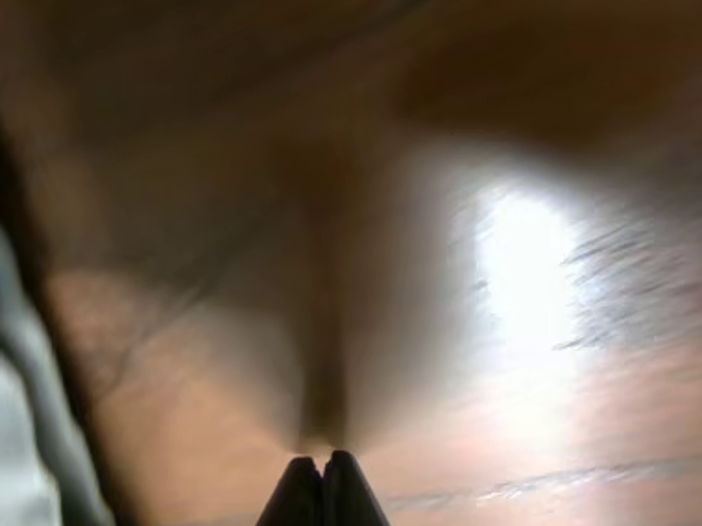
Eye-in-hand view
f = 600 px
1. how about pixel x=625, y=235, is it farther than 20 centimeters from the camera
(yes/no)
No.
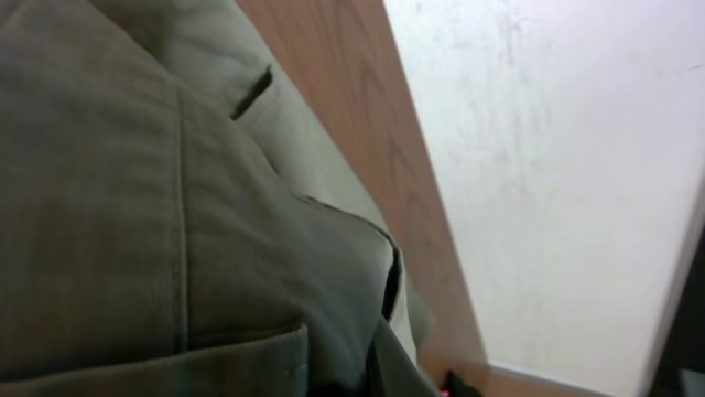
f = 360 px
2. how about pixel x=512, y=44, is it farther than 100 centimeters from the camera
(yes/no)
No.
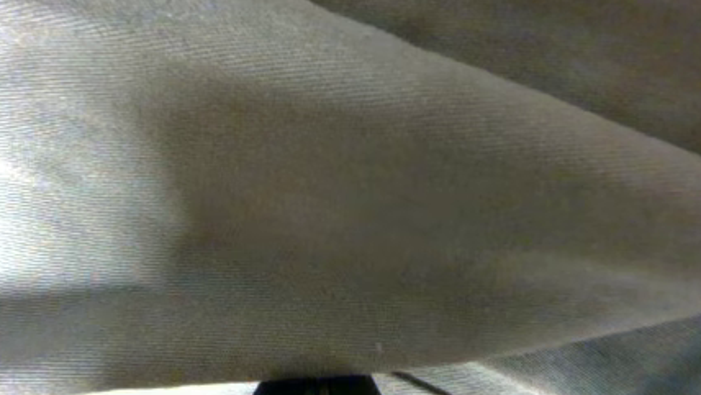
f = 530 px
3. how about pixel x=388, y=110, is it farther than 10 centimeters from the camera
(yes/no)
No.
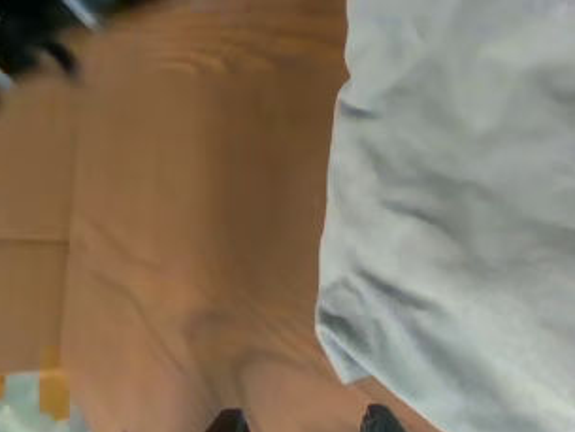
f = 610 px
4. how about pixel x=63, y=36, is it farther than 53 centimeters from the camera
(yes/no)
No.
